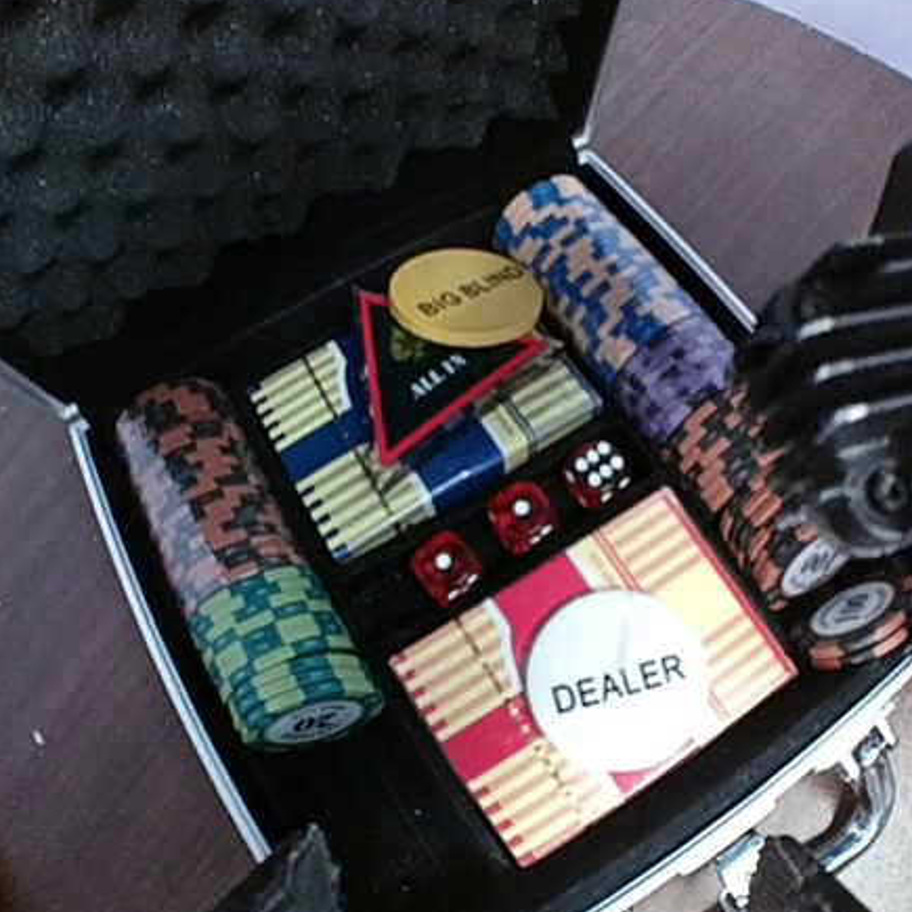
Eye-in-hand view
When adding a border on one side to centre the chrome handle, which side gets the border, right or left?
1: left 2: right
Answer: 2
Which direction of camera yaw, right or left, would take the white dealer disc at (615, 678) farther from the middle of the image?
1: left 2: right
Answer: 1
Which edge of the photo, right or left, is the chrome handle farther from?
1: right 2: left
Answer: 2
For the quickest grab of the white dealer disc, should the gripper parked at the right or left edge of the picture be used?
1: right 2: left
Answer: 1
